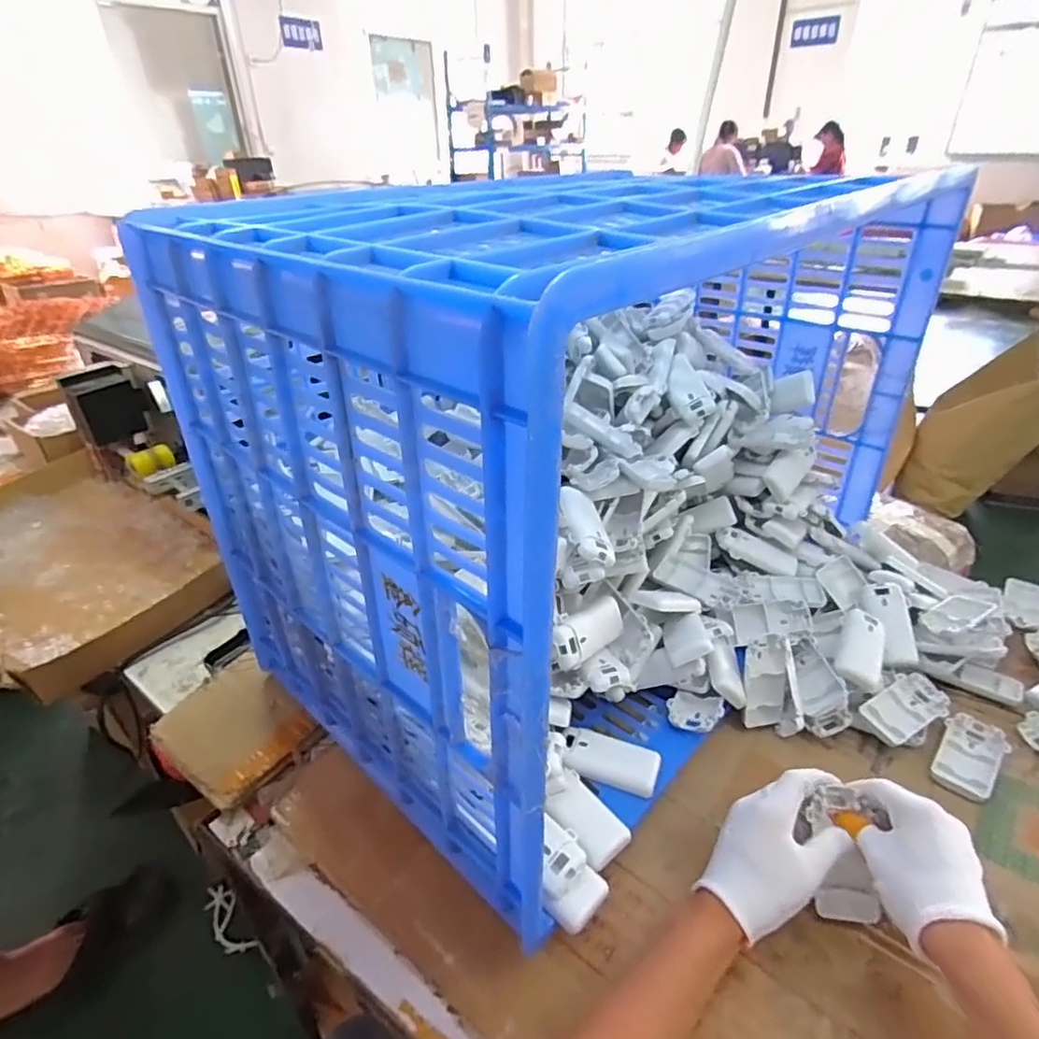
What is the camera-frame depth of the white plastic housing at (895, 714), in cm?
61.5
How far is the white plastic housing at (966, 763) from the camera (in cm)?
58.3
